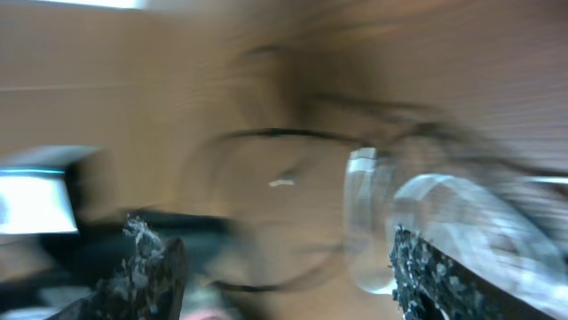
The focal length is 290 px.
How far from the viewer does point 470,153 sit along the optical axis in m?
0.17

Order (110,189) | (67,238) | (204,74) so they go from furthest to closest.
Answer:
(110,189), (204,74), (67,238)

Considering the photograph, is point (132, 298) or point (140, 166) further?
point (140, 166)

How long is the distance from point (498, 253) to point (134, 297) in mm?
196

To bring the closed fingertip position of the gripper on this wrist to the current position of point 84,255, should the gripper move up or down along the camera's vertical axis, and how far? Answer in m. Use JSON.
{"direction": "down", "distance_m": 0.023}

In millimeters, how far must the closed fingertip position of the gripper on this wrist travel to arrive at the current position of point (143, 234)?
130

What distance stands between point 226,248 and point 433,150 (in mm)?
150

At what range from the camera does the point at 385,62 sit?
0.21m

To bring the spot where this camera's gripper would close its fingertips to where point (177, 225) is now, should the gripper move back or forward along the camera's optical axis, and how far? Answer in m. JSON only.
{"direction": "forward", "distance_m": 0.096}

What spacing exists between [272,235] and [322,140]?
179 mm

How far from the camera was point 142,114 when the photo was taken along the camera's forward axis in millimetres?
852

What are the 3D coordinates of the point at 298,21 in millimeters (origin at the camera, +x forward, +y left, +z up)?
(280, -17, 133)

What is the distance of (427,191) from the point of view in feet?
0.66

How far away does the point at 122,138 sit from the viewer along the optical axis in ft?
2.71

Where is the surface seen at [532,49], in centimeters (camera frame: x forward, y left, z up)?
(14.3, -12.6, 5.5)

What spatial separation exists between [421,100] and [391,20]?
0.06 meters

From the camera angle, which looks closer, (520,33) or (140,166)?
(520,33)

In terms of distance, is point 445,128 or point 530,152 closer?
point 530,152

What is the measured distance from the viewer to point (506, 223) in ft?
0.54

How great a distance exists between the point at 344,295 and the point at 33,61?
2.918 feet

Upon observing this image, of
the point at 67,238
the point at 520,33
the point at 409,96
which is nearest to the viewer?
the point at 520,33

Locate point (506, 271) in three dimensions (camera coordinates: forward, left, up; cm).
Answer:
(16.9, -13.4, -6.7)

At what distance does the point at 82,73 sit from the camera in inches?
30.24

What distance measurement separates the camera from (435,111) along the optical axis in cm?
18.7

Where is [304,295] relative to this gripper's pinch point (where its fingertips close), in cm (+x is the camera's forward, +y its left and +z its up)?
(26.4, -2.9, -13.6)

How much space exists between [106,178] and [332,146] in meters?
0.76

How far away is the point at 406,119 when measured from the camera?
20.5 cm
